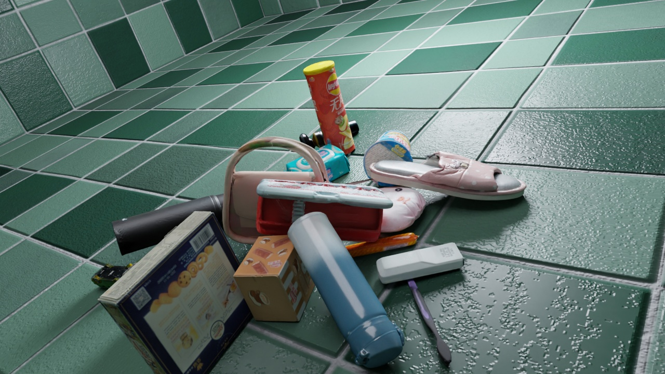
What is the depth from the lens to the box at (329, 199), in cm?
72.7
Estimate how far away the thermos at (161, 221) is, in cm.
96.5
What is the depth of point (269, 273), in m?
0.684
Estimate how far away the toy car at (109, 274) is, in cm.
90.5
